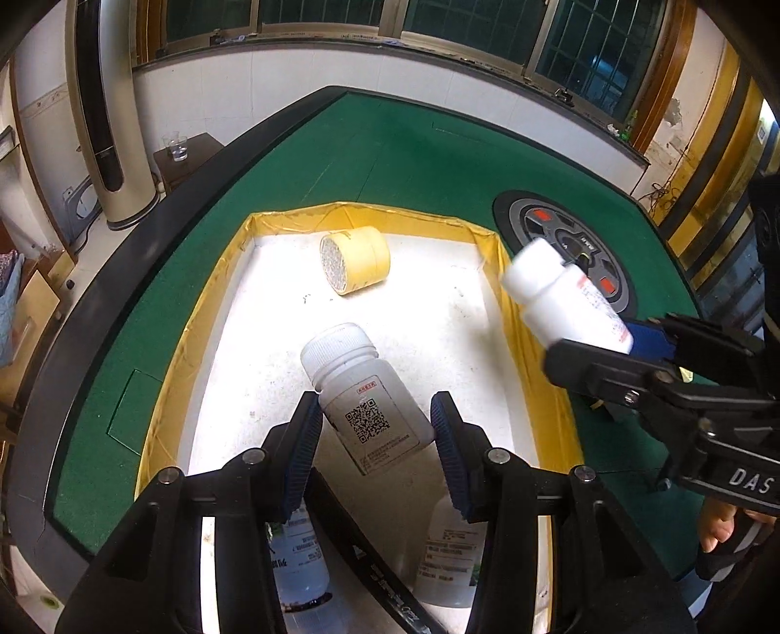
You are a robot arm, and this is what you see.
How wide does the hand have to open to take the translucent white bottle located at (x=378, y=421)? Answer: 3 centimeters
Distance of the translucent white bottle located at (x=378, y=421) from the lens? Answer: 10 centimeters
